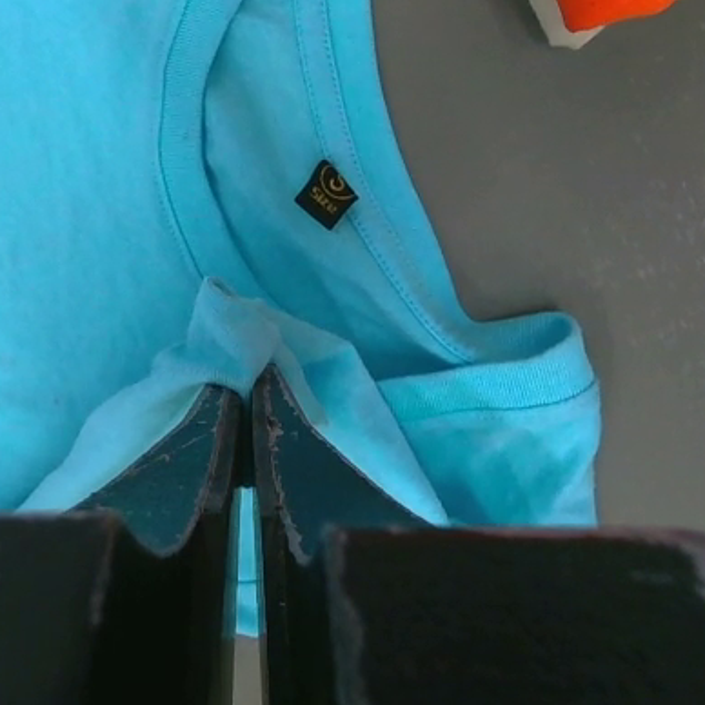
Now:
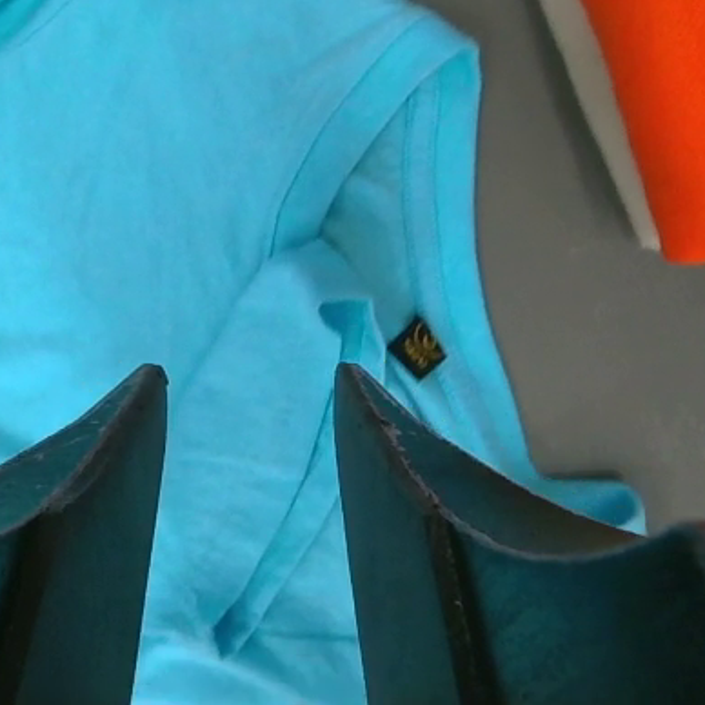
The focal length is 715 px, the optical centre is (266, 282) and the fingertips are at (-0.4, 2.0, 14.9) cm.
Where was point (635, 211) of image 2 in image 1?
[538, 2]
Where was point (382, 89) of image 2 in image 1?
out of view
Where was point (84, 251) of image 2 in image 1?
out of view
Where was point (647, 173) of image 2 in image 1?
out of view
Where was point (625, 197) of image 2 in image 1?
out of view
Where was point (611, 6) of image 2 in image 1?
out of view
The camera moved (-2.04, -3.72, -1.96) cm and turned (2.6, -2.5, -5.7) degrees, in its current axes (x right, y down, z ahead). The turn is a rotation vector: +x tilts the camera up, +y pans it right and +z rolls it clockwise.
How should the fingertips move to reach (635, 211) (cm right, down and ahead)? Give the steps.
Match in image 1: (538, 2)
Lens distortion: small
Corrected for the turn = (538, 2) rotated by (-2.6, 2.5, 5.7) degrees = (595, 64)
Disparity in y = 64 - 211 = -147 px
Pixels from centre = 64 - 282 = -218 px
Depth = (focal length × move down - pixels from centre × move ahead) / disparity = (715 × (-3.72) - (-218) × (-1.96)) / (-147) = (-2659.8 - 427.28) / (-147) = -3087.08 / (-147) = 21.0 cm
Right of the camera = (x - centre x) × depth / focal length = (635 - 266) × 21.0 / 715 = 10.8 cm
Down from the camera = (y - centre y) × depth / focal length = (211 - 282) × 21.0 / 715 = -2.1 cm
Offset = (right, down, depth) - fingertips = (10.8, -2.1, 21.0) - (-0.4, 2.0, 14.9) = (11.2, -4.1, 6.1) cm
Would closing now pinch that exact spot? no
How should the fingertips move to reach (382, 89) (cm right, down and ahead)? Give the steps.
Match in image 1: out of view, so can't triangulate
Depth ≈ 23.4 cm
Right of the camera = (x - centre x) × depth / focal length = (382 - 266) × 23.4 / 715 = 3.8 cm
Down from the camera = (y - centre y) × depth / focal length = (89 - 282) × 23.4 / 715 = -6.3 cm
Offset = (right, down, depth) - fingertips = (3.8, -6.3, 23.4) - (-0.4, 2.0, 14.9) = (4.2, -8.3, 8.5) cm
Would closing now pinch that exact spot? no
